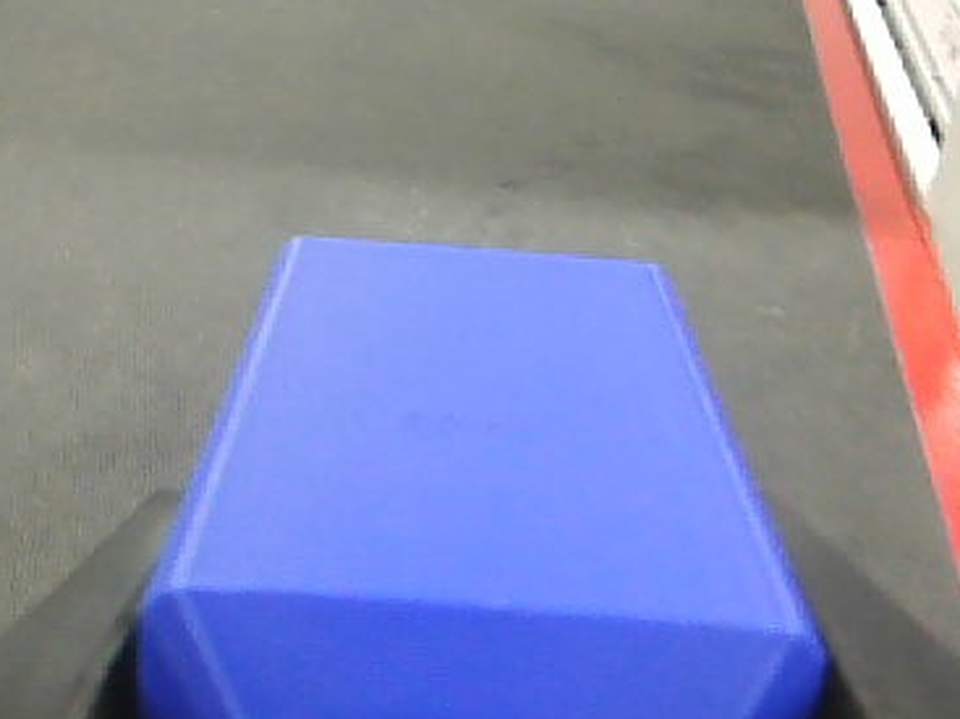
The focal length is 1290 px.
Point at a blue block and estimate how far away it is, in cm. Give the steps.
Position in the image: (480, 631)
Edge pixels: (150, 586), (793, 586)
Span in the image = 793 - 150 = 643 px
True span ~ 4.5 cm
Distance from the camera = focal length * true span / span in the image = 1290 * 4.5 / 643 = 9.0 cm
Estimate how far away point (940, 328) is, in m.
0.579
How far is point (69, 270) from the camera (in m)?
0.567
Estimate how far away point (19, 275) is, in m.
0.562
